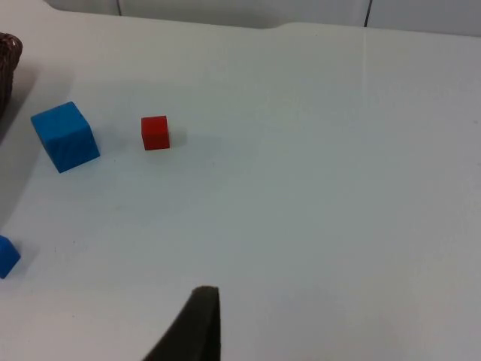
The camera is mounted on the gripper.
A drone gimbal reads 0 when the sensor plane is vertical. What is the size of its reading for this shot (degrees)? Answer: 49
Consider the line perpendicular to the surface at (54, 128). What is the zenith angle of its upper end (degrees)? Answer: 1
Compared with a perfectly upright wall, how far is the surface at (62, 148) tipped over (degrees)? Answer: 2
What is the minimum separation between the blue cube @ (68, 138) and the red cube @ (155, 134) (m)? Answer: 0.051
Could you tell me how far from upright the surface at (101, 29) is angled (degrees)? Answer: 90
